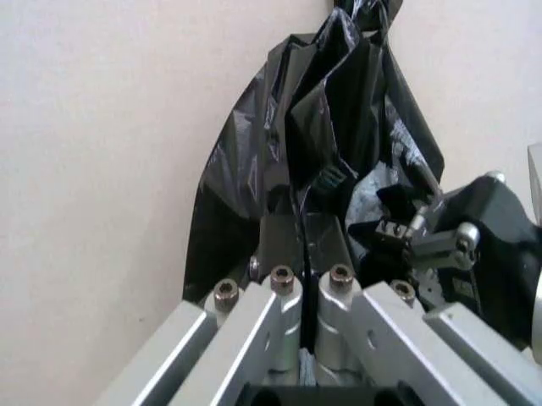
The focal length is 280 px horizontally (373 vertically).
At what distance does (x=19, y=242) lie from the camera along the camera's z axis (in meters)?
0.277

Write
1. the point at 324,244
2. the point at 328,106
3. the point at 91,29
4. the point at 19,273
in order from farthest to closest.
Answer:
the point at 19,273, the point at 91,29, the point at 328,106, the point at 324,244

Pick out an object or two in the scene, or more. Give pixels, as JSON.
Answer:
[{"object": "garbage bag", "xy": [339, 127]}]

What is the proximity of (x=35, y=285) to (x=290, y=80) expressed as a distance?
1.080ft

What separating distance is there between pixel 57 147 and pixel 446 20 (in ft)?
1.397

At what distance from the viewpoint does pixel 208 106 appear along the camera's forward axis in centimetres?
27.8

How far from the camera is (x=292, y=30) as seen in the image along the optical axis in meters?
0.274

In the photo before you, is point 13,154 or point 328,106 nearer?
point 328,106

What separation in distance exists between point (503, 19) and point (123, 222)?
1.582 ft

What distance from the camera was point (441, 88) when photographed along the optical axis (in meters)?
0.345

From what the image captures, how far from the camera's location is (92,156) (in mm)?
267

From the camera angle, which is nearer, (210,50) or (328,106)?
(328,106)

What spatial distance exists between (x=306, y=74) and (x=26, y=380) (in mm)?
435

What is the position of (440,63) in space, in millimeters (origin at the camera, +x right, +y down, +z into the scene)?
(210, -130, 332)

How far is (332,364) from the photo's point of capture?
0.095 metres

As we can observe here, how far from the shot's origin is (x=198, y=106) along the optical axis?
27.6cm

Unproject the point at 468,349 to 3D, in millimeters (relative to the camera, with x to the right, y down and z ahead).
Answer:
(49, 27, 67)

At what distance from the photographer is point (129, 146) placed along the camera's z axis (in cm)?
27.2
